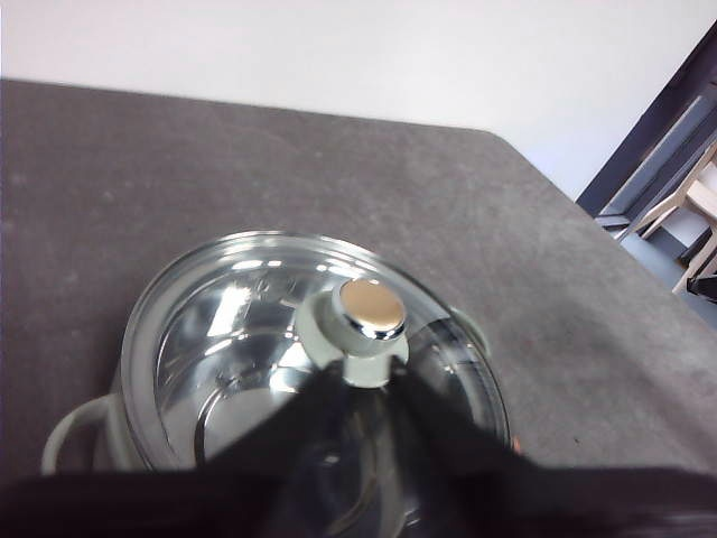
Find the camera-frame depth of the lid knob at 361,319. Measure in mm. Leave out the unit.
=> 273
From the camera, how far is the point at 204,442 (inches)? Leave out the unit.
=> 14.4
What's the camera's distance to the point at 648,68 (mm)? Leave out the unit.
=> 1221
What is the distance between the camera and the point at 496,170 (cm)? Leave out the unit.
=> 99.4
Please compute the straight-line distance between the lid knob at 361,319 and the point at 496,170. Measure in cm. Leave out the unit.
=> 79.7
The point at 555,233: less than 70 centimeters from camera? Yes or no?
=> no
